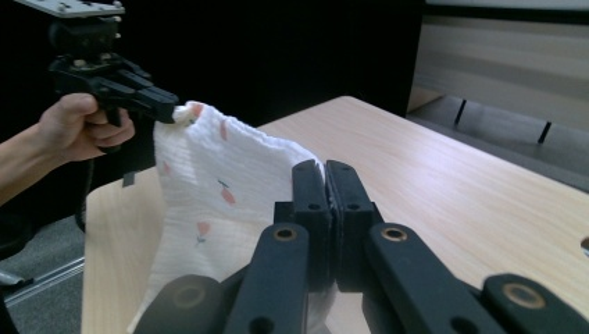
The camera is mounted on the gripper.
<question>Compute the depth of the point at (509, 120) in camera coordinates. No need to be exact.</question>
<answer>I'd say 176 centimeters.</answer>
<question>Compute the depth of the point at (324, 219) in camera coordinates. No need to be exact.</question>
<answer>I'd say 8 centimeters.</answer>
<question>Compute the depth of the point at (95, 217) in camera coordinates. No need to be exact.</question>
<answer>I'd say 49 centimeters.</answer>
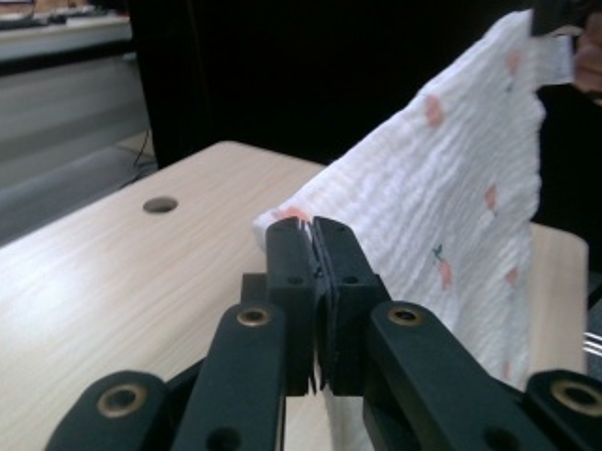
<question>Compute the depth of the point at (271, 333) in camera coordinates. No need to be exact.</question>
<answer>I'd say 7 centimeters.</answer>
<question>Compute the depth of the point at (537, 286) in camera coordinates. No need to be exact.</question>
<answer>I'd say 47 centimeters.</answer>
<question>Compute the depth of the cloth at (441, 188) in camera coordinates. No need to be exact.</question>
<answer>I'd say 20 centimeters.</answer>
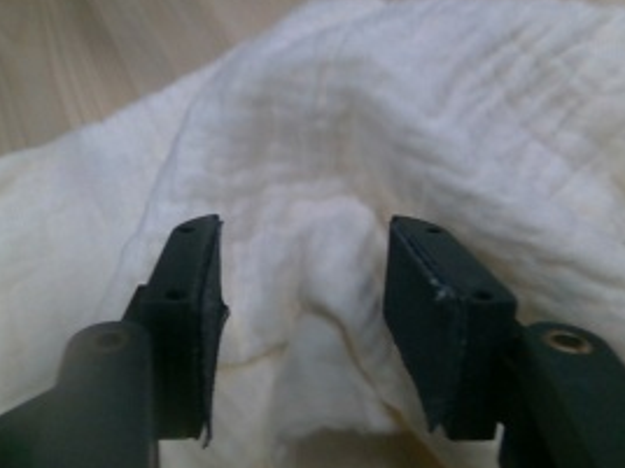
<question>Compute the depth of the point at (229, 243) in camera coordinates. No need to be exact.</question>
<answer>I'd say 12 centimeters.</answer>
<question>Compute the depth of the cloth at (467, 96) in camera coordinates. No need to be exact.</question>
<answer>I'd say 12 centimeters.</answer>
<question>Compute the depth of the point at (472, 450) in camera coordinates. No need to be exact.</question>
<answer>I'd say 10 centimeters.</answer>
